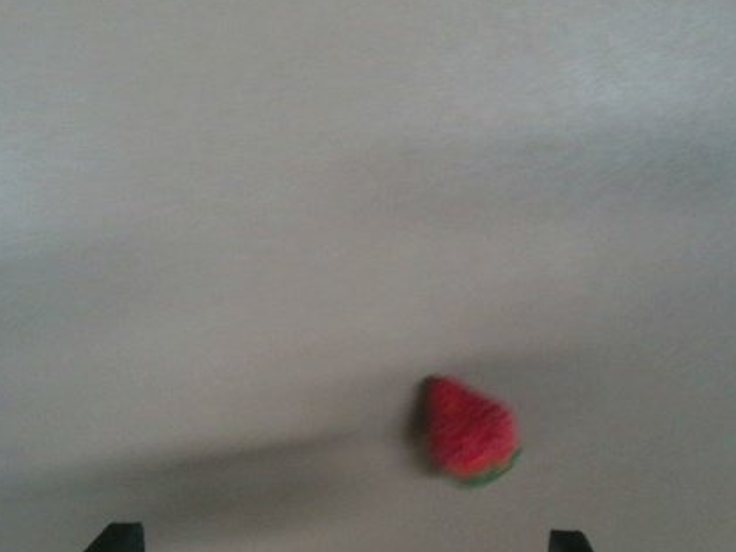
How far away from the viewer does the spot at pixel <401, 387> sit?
The depth is 24.5 cm.
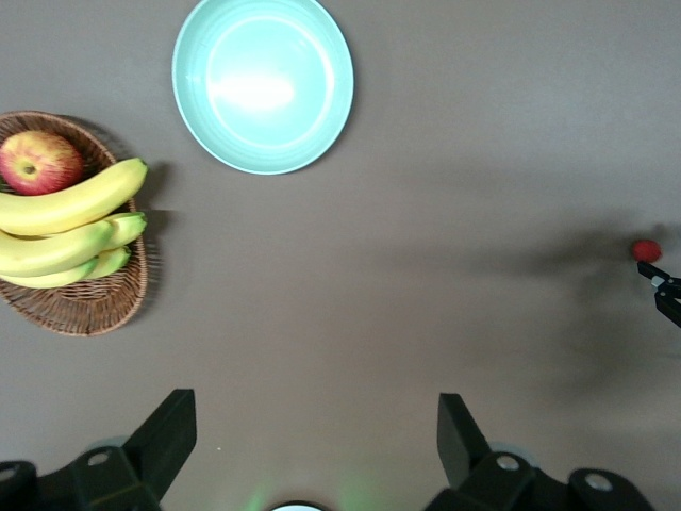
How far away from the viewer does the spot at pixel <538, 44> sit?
The depth is 45.7 cm.
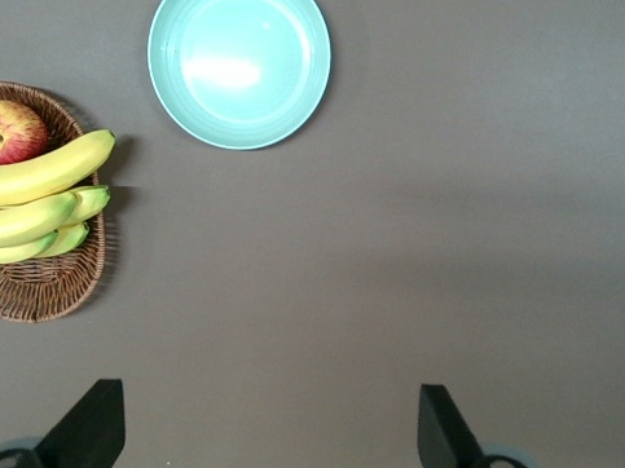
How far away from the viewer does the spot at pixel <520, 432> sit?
The depth is 66.2 cm.
